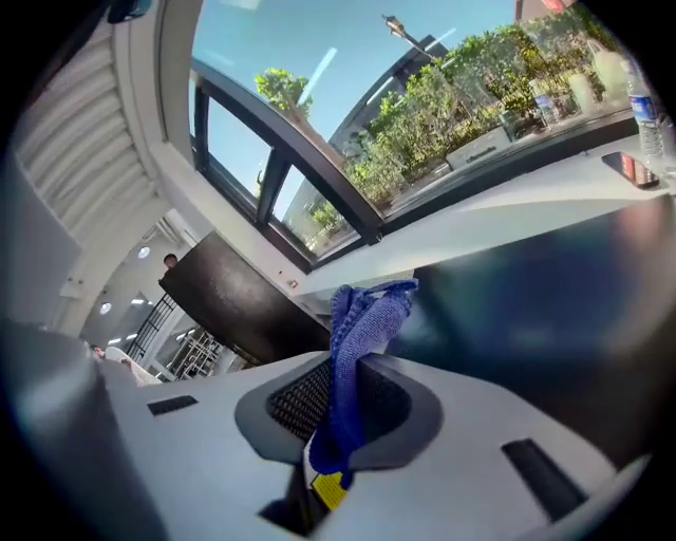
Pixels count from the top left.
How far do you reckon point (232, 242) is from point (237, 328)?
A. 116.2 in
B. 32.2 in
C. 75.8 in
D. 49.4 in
B. 32.2 in
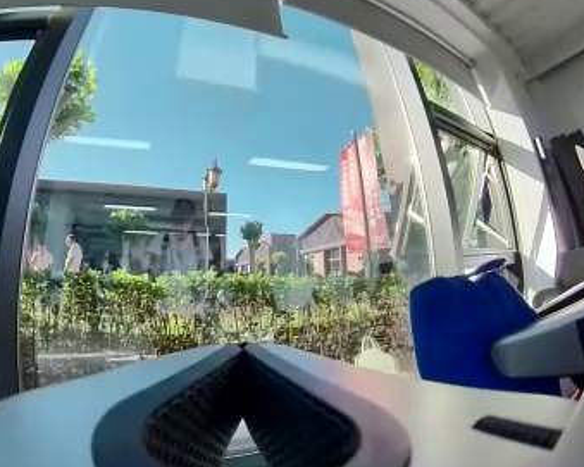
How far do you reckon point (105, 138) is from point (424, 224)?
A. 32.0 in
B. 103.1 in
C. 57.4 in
C. 57.4 in
